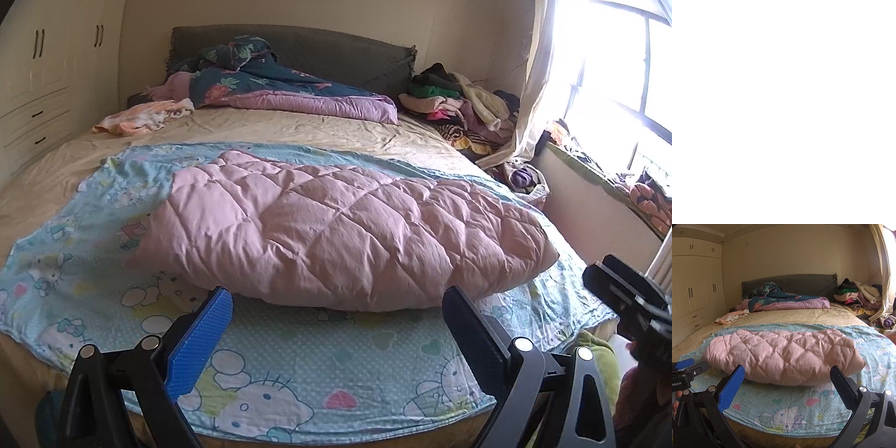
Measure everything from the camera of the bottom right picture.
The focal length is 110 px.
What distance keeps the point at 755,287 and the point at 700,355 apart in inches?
81.03

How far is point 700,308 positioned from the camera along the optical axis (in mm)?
1799

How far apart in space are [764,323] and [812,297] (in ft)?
3.041

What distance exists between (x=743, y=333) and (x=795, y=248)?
2.488 meters

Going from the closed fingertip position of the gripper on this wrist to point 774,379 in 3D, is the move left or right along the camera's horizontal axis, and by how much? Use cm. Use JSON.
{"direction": "left", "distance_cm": 3.1}

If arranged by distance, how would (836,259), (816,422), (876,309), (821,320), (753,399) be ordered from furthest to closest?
(836,259) → (876,309) → (821,320) → (753,399) → (816,422)

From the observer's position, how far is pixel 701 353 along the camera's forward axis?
1.677ft

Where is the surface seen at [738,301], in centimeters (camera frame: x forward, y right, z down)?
(256.5, -122.0, -94.0)

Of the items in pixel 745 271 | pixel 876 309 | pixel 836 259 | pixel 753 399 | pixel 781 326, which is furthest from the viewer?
pixel 745 271

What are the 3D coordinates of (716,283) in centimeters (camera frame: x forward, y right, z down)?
(216.8, -183.7, -140.9)

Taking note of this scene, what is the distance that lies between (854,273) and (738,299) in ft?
10.057

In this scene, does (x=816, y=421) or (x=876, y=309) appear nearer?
(x=816, y=421)

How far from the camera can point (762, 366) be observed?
281mm

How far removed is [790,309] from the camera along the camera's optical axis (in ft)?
4.742

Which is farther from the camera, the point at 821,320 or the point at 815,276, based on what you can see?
the point at 815,276

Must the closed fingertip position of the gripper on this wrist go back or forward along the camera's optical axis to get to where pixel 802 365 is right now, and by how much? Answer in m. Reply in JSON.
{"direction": "forward", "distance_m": 0.133}

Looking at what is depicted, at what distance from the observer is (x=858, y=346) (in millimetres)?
444

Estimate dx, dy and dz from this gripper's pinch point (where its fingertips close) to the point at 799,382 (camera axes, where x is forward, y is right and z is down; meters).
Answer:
(0.130, 0.035, 0.084)

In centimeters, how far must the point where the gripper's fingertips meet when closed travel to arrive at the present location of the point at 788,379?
15.3

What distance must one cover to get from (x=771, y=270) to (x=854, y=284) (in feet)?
6.174

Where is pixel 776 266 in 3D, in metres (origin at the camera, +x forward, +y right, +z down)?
(2.099, -0.181, -1.623)

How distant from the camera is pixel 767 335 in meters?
0.422

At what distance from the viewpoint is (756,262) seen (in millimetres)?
2105

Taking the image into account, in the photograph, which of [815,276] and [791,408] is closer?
[791,408]

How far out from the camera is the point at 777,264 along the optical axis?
6.807 feet

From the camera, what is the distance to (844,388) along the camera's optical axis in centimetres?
7.5

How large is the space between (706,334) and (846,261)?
9.748ft
